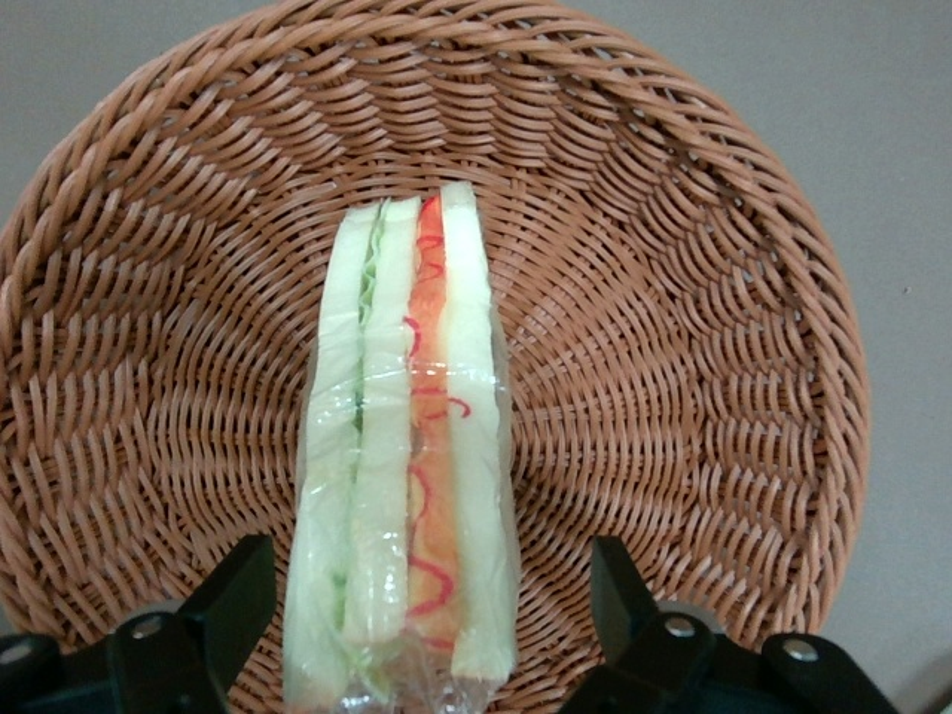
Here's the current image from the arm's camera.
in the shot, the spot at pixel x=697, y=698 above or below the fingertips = Below.
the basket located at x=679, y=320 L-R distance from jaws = Right by 8.9 centimetres.
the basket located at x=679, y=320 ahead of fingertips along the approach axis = 6.9 centimetres.
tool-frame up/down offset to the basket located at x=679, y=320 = Up by 5.9 centimetres.
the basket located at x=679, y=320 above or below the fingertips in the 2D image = Above.
